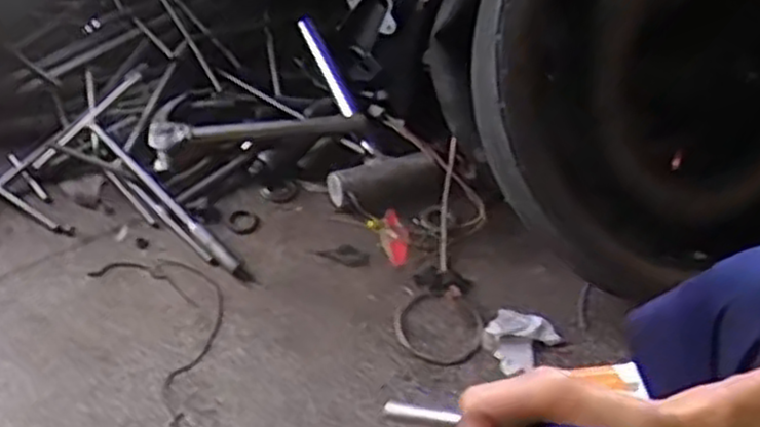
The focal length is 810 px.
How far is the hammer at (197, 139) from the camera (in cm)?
111.5
